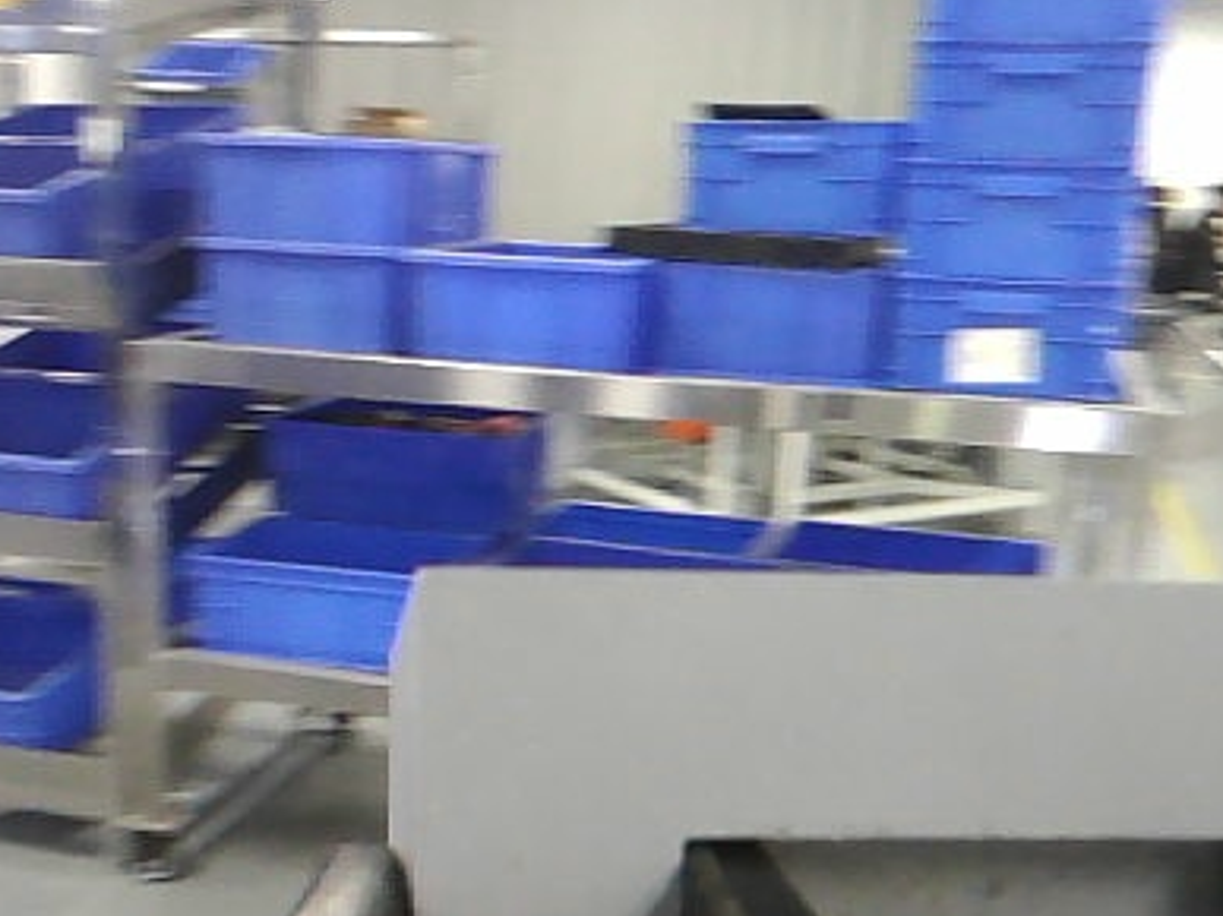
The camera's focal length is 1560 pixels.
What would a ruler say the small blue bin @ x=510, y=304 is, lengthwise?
Approx. 1.2 feet.

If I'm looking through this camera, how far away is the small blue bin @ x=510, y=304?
Approx. 7.4 feet.

